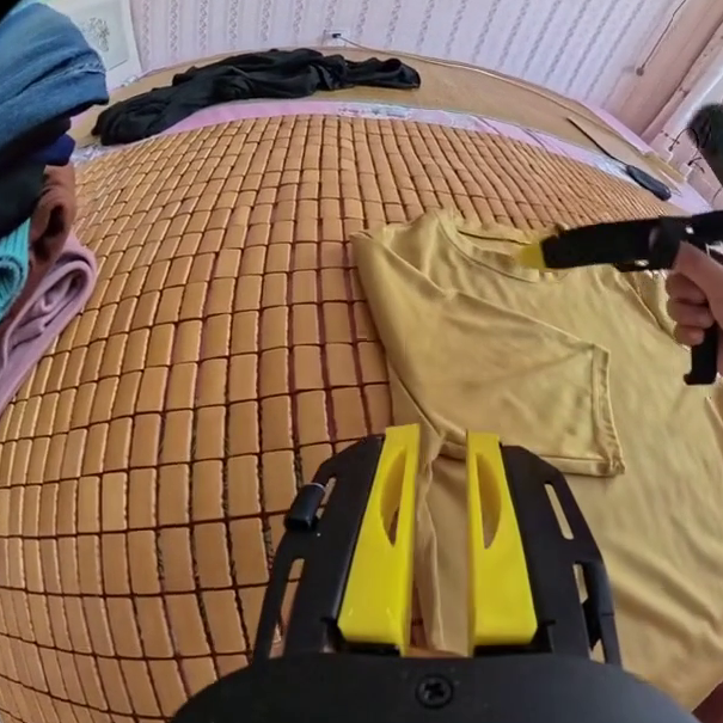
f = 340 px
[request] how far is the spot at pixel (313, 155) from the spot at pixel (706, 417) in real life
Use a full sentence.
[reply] The spot at pixel (706, 417) and the spot at pixel (313, 155) are 0.607 m apart.
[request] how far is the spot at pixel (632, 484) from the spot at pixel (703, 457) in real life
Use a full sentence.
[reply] The spot at pixel (703, 457) and the spot at pixel (632, 484) are 0.130 m apart.
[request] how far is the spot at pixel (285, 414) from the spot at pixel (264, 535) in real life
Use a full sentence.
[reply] The spot at pixel (264, 535) and the spot at pixel (285, 414) are 0.080 m apart.
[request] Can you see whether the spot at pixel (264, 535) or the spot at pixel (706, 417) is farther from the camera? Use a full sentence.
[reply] Looking at the spot at pixel (264, 535) and the spot at pixel (706, 417), the one further back is the spot at pixel (706, 417).
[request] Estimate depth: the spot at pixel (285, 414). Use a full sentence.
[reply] The estimated depth of the spot at pixel (285, 414) from the camera is 0.228 m.
